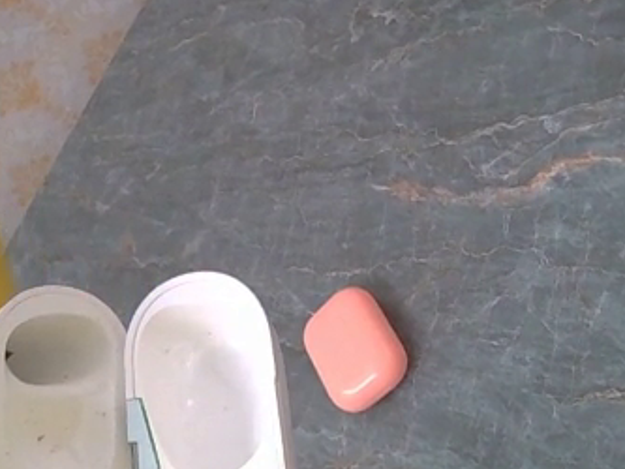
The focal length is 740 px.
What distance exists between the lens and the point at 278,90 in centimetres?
49.8

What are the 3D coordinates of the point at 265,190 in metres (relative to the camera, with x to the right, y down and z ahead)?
(-0.030, -0.028, 0.468)

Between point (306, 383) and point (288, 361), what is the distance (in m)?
0.020

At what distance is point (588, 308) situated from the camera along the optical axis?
31.0cm

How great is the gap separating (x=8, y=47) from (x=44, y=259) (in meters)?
0.214

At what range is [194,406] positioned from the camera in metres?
0.104

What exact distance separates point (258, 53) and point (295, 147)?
100mm

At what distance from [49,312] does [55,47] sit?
670mm

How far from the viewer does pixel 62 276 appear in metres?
0.585

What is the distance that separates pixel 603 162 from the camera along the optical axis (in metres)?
0.332

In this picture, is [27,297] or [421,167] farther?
[421,167]

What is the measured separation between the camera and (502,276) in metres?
0.342

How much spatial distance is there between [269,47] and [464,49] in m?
0.164

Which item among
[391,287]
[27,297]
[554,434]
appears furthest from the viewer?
[391,287]

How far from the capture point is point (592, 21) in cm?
36.3

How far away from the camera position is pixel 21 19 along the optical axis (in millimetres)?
682

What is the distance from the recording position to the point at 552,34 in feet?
1.230

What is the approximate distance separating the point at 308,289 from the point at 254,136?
13.2 centimetres

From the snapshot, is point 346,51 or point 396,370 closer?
point 396,370

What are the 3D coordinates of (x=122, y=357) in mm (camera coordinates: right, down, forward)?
(-28, 18, 108)

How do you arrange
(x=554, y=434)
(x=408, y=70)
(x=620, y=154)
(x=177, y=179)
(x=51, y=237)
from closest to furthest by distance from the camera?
(x=554, y=434), (x=620, y=154), (x=408, y=70), (x=177, y=179), (x=51, y=237)

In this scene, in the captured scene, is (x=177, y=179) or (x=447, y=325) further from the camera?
(x=177, y=179)

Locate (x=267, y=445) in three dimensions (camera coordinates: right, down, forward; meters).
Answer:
(-0.006, 0.028, 0.096)
